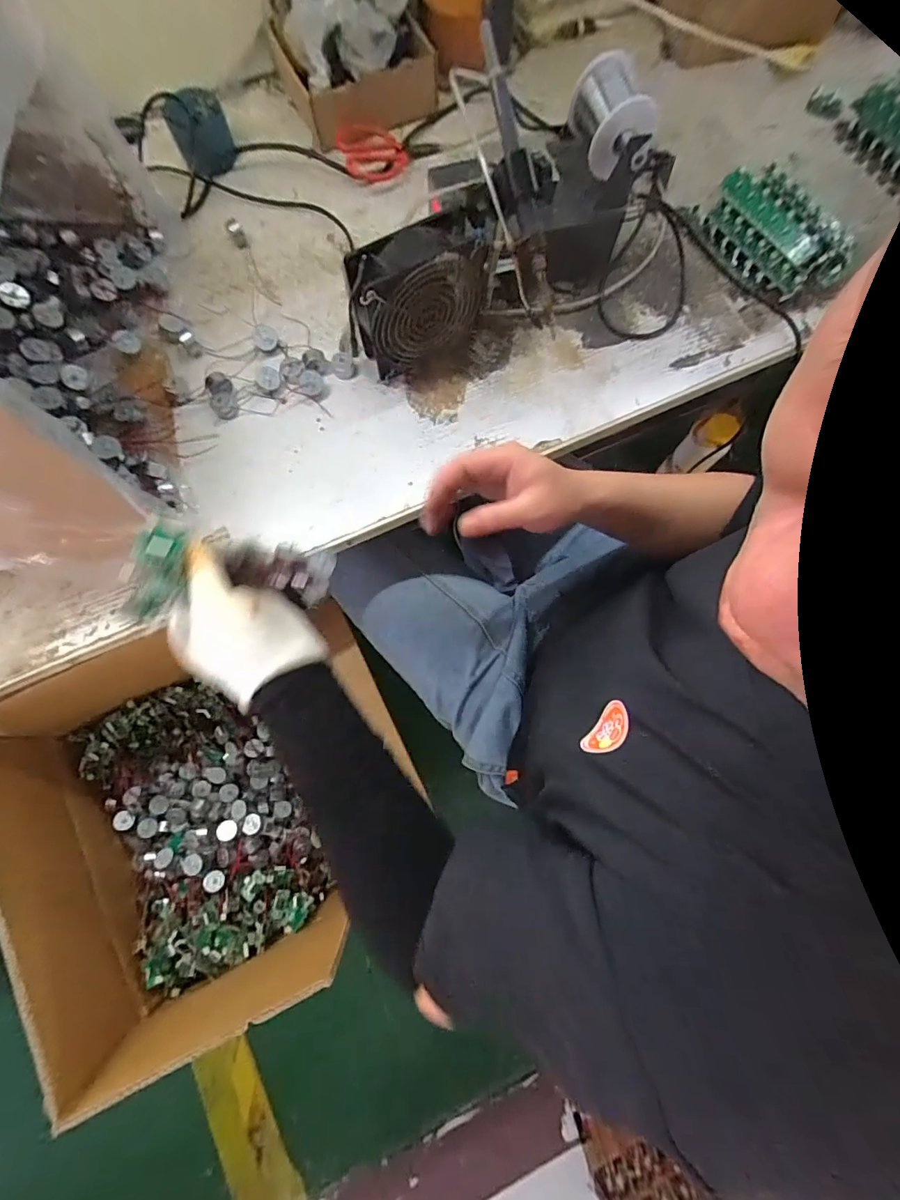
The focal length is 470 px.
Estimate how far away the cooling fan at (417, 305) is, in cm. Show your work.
Edge pixels: (415, 222), (415, 374)
Actual size ~ 15.0 cm
Size in the image = 374 - 222 = 152 px
Depth = focal length * actual size / size in the image = 470 * 15.0 / 152 = 46.4 cm
